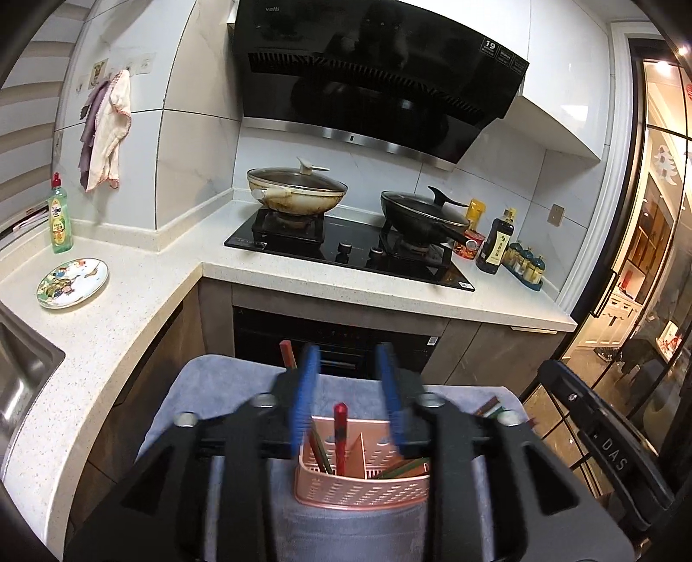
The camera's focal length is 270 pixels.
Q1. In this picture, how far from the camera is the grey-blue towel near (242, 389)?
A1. That's 38.5 centimetres.

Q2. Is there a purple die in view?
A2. no

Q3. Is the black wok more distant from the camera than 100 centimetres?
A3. no

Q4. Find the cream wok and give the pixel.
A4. (296, 196)

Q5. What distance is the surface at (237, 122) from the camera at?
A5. About 85.9 centimetres.

